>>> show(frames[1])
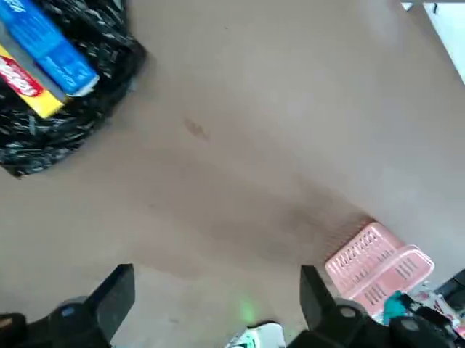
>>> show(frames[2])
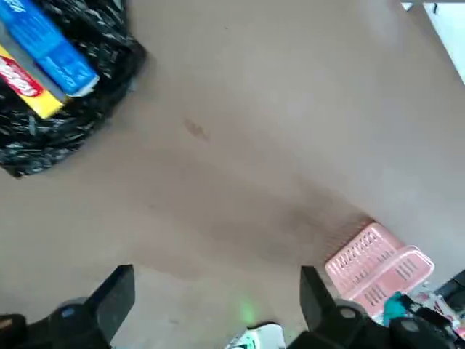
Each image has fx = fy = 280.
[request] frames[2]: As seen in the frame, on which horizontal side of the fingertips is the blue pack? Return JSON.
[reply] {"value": "left"}
